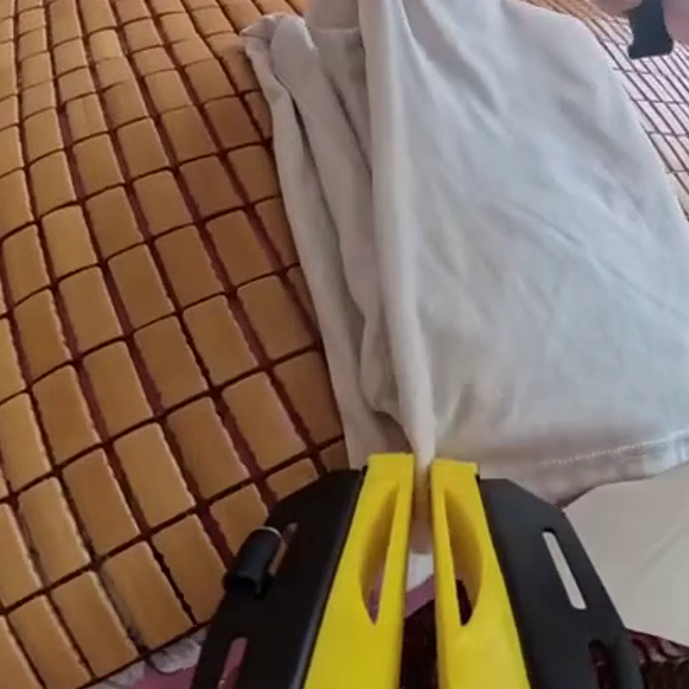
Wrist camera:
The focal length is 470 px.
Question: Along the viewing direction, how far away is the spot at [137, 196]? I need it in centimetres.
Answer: 22.3

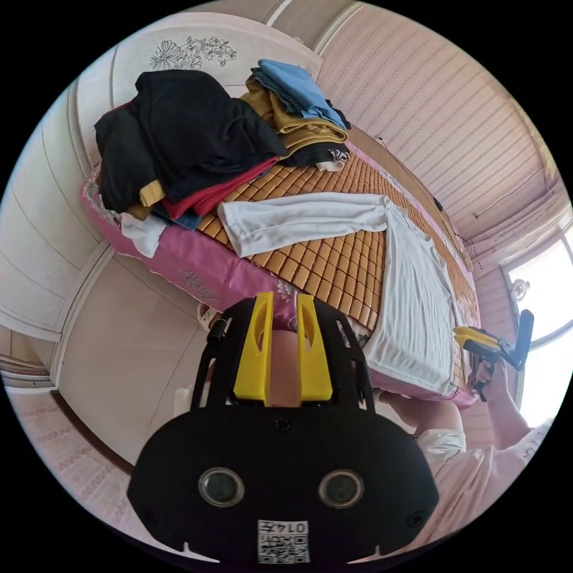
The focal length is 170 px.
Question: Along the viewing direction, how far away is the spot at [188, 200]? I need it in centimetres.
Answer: 19.1

